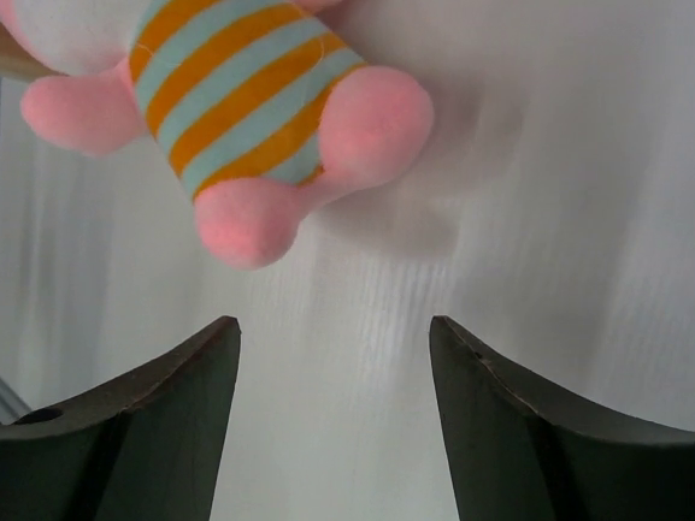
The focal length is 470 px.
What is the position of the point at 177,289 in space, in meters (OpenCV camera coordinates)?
(-0.106, 0.018, 0.295)

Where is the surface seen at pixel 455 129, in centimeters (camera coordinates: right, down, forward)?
(4.2, -5.1, 18.3)

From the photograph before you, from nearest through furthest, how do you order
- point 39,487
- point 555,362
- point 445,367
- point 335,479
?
point 39,487 → point 445,367 → point 555,362 → point 335,479

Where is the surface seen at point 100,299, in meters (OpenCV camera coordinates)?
(-0.187, 0.029, 0.354)

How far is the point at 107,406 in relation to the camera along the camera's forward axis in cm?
7.9

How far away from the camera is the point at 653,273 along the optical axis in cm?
14.7

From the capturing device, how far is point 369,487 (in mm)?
214

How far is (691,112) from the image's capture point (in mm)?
139

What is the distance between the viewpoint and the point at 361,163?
15.3 cm

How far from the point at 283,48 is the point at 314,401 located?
6.24 inches

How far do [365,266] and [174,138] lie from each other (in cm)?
9.4

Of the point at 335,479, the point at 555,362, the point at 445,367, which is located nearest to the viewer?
the point at 445,367

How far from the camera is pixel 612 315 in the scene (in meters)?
0.15

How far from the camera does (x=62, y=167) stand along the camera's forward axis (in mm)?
384

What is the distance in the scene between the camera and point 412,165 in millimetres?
195

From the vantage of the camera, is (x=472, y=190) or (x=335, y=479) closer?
(x=472, y=190)

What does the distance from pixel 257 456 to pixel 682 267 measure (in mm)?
218

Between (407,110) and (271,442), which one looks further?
(271,442)

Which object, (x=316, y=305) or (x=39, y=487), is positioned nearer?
(x=39, y=487)

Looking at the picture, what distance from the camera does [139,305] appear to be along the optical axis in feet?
1.05

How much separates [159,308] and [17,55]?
16.9cm

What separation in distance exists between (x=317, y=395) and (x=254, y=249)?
4.15 inches

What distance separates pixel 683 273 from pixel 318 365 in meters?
0.15
